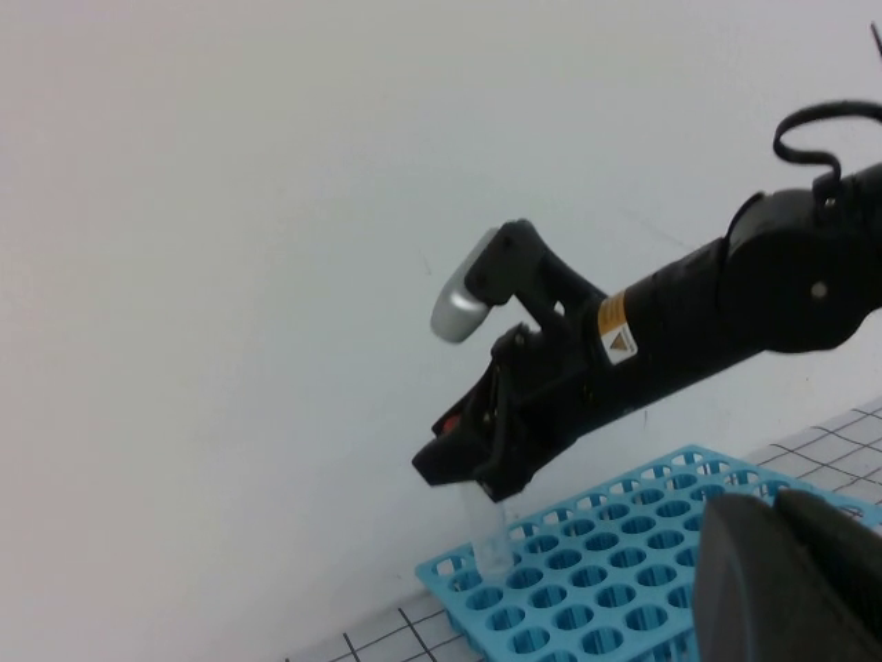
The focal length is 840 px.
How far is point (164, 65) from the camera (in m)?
0.560
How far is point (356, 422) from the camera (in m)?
0.659
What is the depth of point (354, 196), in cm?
62.7
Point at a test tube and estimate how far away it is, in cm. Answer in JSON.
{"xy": [488, 527], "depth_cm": 60.4}
